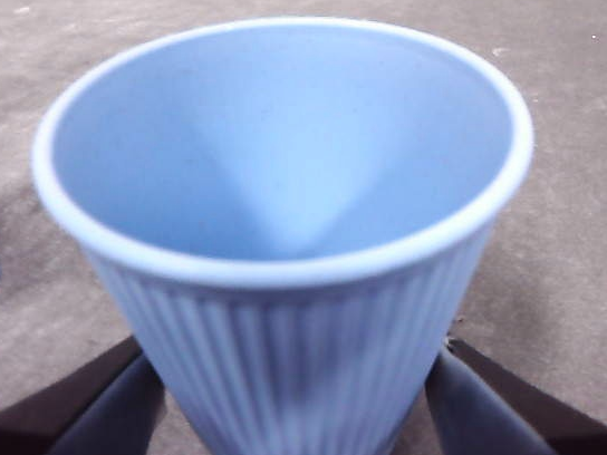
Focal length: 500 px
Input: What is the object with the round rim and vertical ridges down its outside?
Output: A ribbed cup
Input: Does the gap between the lens and the ribbed blue plastic cup at (289, 283) exceed 8 cm? Yes or no?
Output: no
Input: depth of the surface at (307, 359)
Output: roughly 7.2 cm
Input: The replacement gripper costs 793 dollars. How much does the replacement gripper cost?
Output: The replacement gripper costs 793 dollars.
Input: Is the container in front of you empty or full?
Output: It looks empty.
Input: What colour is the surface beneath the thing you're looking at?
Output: The surface is a greyish brown.
Input: What's the camera depth reading for the surface at (275, 272)?
Output: roughly 6.0 cm
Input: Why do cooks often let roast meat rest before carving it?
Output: Resting helps the meat hold on to its juices when it is cut.
